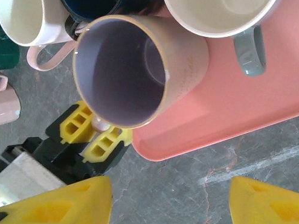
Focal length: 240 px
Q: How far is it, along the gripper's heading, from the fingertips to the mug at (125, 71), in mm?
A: 161
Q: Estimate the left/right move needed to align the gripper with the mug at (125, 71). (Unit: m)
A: 0.05 to the left
